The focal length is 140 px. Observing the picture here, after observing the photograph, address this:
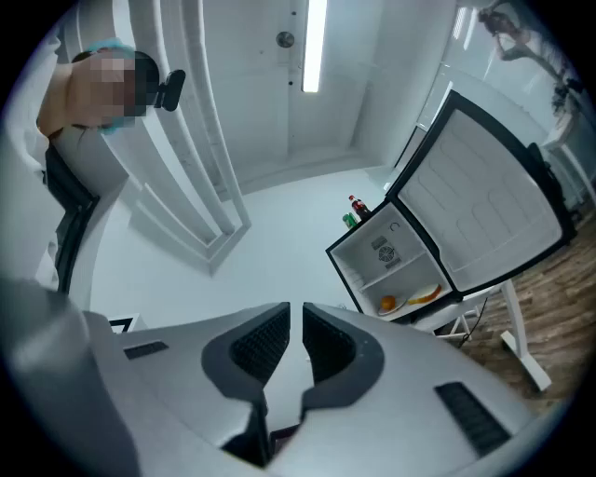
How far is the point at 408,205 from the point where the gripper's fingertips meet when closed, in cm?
50.7

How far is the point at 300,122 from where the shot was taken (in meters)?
1.84

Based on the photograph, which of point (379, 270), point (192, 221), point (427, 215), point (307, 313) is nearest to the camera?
point (307, 313)

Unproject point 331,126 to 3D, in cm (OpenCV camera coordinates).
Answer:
(58.4, -193.6, 206.4)

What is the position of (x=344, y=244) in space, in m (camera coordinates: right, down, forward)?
(0.230, 0.040, 0.693)

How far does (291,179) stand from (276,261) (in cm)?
131.6

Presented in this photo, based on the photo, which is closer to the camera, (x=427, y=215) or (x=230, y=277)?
(x=427, y=215)

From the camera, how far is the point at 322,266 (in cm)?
128.8

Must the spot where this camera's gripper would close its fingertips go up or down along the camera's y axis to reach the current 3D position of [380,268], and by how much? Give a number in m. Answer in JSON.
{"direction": "down", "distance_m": 0.124}

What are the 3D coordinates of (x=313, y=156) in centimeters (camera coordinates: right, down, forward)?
(27.4, -148.3, 240.6)

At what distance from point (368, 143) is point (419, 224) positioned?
2743 millimetres

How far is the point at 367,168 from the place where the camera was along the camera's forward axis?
2.28m

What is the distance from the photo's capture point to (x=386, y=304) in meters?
0.55

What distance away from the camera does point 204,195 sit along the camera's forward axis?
0.93m

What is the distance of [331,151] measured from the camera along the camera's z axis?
2503mm

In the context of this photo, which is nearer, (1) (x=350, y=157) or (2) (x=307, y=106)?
(2) (x=307, y=106)

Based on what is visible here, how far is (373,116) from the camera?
1.88 metres

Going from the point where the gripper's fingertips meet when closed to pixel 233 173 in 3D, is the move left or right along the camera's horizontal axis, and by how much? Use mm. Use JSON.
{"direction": "left", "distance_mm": 470}

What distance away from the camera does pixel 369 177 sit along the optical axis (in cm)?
211.4

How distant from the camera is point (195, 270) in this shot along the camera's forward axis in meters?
0.99

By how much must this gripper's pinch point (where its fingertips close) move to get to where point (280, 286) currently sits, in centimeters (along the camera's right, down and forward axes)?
(-14.9, 38.1, 107.7)

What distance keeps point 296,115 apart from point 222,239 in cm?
202.9

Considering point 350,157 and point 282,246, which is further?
point 350,157

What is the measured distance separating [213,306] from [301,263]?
88.0 cm

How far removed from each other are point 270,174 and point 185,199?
1455 millimetres

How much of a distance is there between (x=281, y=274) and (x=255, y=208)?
901 mm

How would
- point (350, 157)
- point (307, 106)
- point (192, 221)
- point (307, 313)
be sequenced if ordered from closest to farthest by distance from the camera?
1. point (307, 313)
2. point (192, 221)
3. point (307, 106)
4. point (350, 157)
